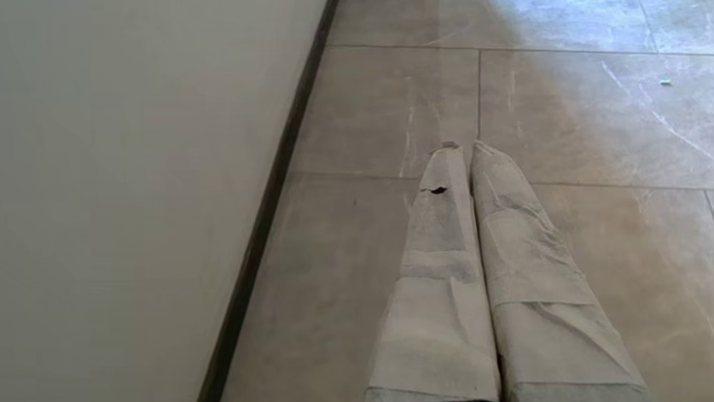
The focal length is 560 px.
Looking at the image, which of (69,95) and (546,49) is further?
(546,49)

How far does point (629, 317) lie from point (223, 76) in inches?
27.03

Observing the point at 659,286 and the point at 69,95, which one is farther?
the point at 659,286

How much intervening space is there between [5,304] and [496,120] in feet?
2.915

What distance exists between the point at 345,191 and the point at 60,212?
575mm

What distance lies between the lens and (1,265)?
1.455 ft

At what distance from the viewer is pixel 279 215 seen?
39.75 inches

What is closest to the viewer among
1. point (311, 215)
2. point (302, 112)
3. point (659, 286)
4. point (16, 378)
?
point (16, 378)

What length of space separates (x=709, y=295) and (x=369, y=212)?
56.5 cm

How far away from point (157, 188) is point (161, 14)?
0.190 meters

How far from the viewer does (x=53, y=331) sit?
1.652 feet

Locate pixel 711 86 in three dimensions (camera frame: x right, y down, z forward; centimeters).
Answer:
(75.5, -24.4, 110.7)

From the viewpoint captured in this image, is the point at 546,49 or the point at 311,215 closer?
the point at 311,215

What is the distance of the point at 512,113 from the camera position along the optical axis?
1.120 m

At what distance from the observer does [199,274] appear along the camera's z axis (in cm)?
75.1

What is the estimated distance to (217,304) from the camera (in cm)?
81.4

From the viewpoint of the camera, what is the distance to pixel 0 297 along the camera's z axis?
0.445 meters

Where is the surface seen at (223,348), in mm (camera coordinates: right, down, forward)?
(-187, 211, 828)

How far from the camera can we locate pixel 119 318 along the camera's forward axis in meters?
0.597

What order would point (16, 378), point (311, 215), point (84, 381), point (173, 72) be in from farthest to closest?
point (311, 215)
point (173, 72)
point (84, 381)
point (16, 378)

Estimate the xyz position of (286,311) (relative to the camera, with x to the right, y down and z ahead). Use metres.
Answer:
(-0.106, 0.170, 0.883)

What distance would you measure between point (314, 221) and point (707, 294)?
0.648 meters

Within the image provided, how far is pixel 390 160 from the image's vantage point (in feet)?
3.507
